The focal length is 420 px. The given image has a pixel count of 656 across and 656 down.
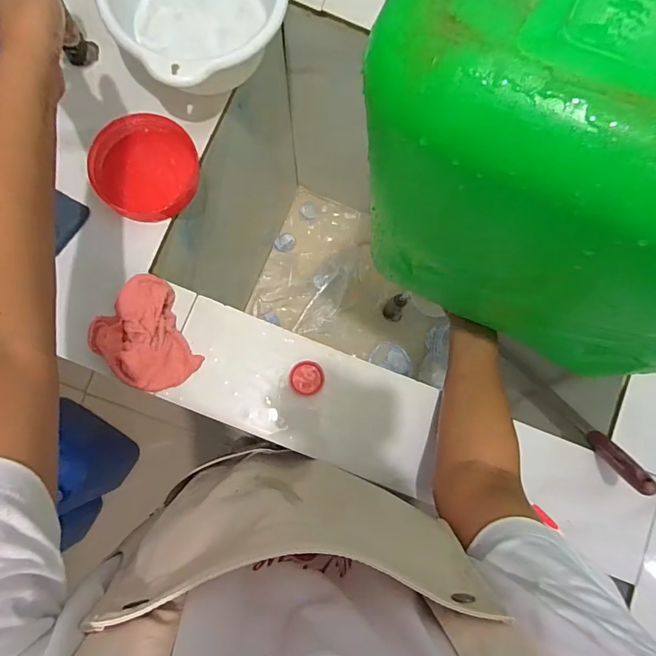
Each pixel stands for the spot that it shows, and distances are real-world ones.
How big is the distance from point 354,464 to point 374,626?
26.4 centimetres

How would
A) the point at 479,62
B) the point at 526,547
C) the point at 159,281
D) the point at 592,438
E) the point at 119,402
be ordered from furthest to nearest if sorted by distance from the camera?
1. the point at 119,402
2. the point at 592,438
3. the point at 159,281
4. the point at 526,547
5. the point at 479,62

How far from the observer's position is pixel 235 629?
196 mm

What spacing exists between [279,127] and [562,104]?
0.647 metres

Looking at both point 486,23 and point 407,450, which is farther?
point 407,450

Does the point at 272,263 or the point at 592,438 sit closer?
the point at 592,438

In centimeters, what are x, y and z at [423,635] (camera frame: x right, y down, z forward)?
(4.9, 16.0, 20.7)

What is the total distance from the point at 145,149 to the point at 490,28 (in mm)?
432

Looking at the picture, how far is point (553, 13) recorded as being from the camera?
201 mm

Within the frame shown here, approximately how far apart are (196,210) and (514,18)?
44.7cm

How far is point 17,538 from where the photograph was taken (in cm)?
17.1

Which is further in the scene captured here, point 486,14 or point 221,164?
point 221,164

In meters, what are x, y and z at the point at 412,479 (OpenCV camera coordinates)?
(0.097, 0.177, 0.476)

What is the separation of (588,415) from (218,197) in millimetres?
587

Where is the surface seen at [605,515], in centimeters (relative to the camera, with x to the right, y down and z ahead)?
(32.8, 22.4, 49.5)

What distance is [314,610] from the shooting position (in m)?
0.217

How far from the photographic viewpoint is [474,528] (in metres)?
0.319

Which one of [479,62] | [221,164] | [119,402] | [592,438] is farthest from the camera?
[119,402]

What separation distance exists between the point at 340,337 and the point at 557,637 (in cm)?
74.2

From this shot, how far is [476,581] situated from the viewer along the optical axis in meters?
0.249

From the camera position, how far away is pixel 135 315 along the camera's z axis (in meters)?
0.456

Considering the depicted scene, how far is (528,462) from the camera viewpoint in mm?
507

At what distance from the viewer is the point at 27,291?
0.904ft
